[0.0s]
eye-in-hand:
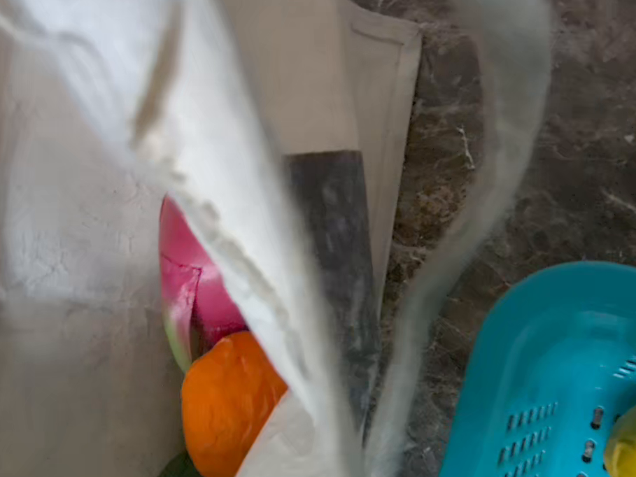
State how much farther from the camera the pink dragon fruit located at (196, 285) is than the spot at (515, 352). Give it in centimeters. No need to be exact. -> Around 9 cm
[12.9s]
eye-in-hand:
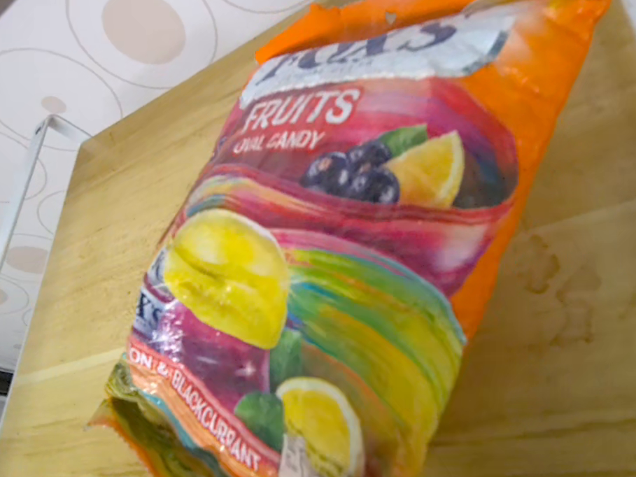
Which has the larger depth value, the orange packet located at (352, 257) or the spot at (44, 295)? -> The spot at (44, 295)
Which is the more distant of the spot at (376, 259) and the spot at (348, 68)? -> The spot at (348, 68)
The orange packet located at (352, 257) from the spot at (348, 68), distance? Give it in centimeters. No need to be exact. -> Around 5 cm
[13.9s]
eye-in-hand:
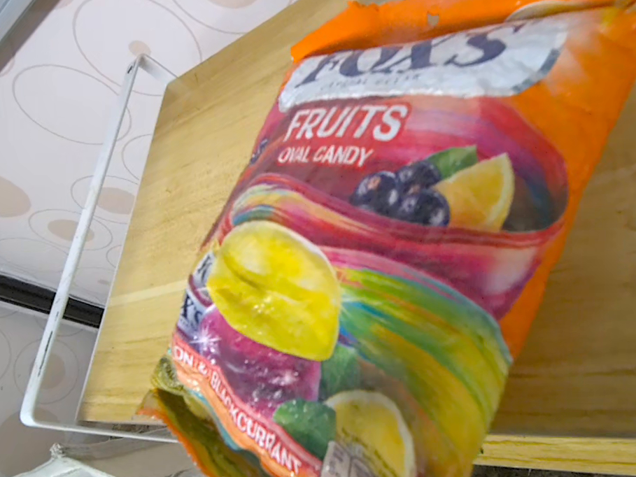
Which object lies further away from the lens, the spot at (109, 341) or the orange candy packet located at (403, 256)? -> The spot at (109, 341)
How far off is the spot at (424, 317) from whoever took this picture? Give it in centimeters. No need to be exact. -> Around 8 cm
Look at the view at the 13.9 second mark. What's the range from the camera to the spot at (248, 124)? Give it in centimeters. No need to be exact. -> Around 24 cm
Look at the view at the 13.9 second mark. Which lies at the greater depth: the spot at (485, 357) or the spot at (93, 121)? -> The spot at (93, 121)
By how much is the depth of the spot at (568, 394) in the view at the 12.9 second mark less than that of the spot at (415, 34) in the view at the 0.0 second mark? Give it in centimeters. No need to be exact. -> 19 cm
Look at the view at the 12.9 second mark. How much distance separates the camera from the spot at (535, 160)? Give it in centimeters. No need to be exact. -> Around 9 cm
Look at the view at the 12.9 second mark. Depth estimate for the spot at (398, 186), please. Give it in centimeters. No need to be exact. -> Around 9 cm
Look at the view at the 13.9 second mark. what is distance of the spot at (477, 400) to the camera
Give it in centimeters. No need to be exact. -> Around 8 cm
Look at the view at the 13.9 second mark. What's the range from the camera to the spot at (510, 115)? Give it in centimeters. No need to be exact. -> Around 9 cm
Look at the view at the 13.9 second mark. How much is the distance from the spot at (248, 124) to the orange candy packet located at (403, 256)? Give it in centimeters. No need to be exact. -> Around 17 cm
